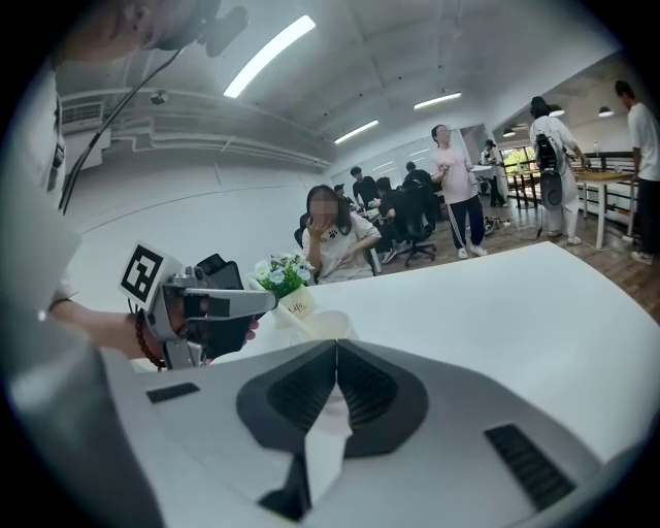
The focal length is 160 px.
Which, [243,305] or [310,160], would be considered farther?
[310,160]

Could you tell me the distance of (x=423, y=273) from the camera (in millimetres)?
390

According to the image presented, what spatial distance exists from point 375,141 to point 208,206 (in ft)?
15.68

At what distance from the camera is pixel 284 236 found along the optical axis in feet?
10.23

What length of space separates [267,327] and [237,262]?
2.24 m

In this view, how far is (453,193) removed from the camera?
1.47 metres

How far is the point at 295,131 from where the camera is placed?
3211 millimetres

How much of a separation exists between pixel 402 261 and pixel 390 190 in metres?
1.07

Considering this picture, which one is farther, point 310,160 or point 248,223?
point 310,160

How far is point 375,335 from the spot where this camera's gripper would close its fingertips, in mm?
202

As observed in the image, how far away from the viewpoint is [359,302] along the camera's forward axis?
1.290 ft

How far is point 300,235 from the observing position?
138.5 centimetres

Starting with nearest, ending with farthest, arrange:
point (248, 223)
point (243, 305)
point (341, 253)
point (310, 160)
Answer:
point (243, 305), point (341, 253), point (248, 223), point (310, 160)

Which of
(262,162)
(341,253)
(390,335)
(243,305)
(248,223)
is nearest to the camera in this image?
(243,305)

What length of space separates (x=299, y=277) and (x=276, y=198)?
3.26 meters

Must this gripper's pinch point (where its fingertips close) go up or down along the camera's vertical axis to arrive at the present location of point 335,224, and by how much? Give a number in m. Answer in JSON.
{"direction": "up", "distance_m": 0.308}

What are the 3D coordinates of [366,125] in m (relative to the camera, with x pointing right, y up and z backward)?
(0.818, 3.401, -3.053)

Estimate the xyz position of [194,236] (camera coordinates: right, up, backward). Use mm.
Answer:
(-1931, 372, -1731)

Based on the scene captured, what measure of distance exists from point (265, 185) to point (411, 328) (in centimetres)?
349.5

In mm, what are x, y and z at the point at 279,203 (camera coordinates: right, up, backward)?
(-1149, 1288, -3143)

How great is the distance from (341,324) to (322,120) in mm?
5070

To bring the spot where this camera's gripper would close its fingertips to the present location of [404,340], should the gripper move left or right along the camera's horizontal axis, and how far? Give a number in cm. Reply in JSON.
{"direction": "right", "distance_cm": 12.7}

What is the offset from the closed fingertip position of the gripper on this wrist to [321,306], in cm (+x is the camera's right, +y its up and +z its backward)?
(-2.8, -7.2, -33.0)

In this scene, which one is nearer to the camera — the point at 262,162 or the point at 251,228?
the point at 251,228

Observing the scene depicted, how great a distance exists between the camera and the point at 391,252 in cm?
247.6

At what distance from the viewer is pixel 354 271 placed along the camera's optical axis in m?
1.06

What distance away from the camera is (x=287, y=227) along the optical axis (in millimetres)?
3216
